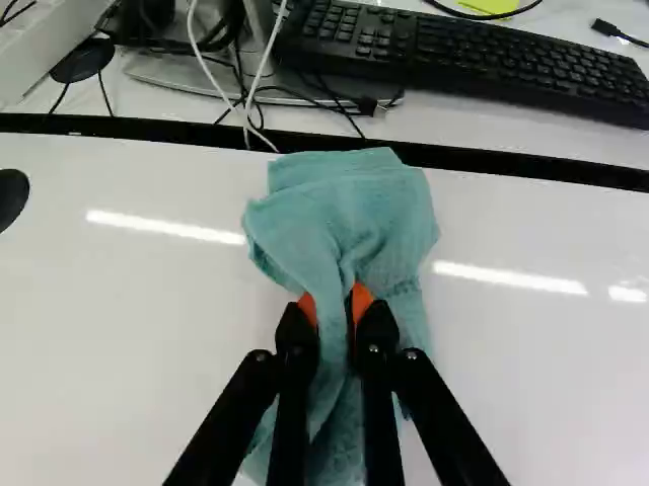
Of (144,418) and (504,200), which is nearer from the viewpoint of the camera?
(144,418)

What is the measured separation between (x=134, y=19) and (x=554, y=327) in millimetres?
551

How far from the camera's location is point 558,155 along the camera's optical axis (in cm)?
25.6

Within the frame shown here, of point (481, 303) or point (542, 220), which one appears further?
point (542, 220)

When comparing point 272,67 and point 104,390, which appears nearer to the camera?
point 104,390

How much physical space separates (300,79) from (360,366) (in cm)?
30.2

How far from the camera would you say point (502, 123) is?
10.61 inches

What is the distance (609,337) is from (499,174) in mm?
180

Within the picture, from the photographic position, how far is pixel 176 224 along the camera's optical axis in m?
0.234

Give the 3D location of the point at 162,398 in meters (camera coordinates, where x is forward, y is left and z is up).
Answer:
(0.185, 0.133, -0.114)

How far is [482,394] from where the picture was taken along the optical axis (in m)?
0.185

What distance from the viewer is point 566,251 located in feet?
0.733

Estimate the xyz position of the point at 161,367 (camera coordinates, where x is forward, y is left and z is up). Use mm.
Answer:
(192, 138, -93)

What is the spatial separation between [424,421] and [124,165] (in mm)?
348

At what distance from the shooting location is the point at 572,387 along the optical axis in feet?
0.611

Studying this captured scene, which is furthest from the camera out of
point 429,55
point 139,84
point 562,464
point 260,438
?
point 139,84

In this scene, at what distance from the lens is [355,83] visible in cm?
27.1

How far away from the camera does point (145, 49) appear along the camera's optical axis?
295 mm

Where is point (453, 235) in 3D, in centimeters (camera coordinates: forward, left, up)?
(22.9, -11.4, 1.6)

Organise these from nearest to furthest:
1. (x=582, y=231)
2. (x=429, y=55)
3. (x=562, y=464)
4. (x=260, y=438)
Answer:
(x=260, y=438) → (x=562, y=464) → (x=582, y=231) → (x=429, y=55)

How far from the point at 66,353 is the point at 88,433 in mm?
68

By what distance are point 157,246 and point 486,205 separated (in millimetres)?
320

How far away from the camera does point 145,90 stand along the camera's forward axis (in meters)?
0.285
